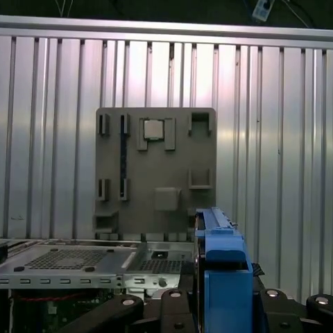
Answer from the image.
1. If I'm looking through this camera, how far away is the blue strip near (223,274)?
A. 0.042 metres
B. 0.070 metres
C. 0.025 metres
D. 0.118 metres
D
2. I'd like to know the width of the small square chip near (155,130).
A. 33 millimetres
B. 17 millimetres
A
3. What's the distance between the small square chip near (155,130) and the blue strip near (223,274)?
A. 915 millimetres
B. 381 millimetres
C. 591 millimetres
B
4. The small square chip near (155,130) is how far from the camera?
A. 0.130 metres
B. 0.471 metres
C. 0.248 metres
B
